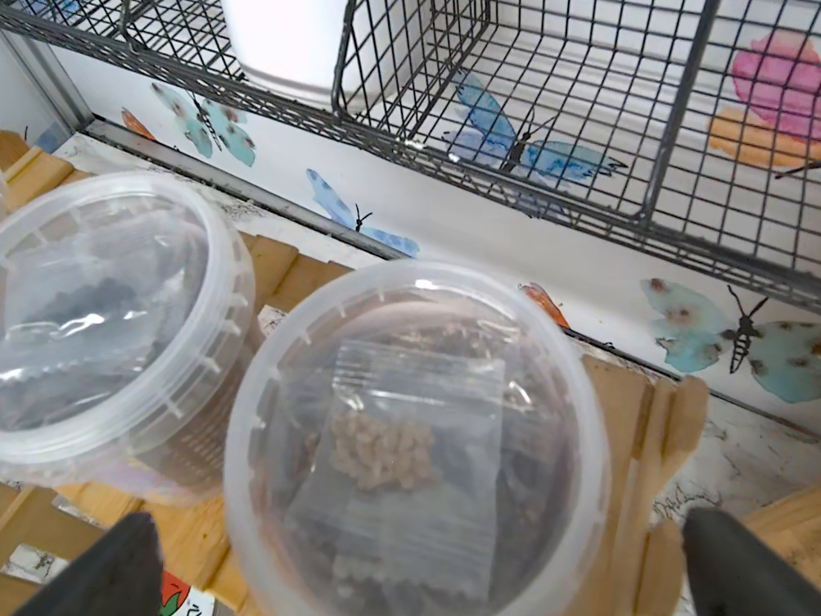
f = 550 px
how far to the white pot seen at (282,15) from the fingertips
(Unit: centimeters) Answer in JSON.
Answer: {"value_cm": 18.9}
